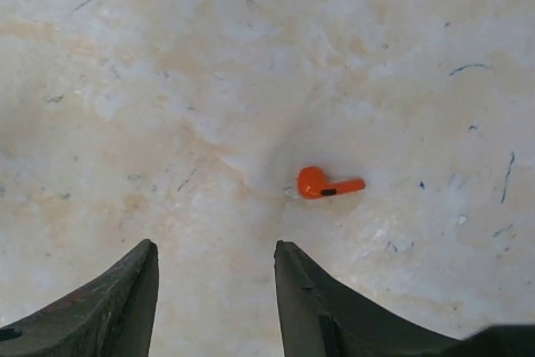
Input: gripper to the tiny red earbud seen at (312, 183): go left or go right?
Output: right
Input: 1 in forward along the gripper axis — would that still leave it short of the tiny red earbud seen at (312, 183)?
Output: Yes.
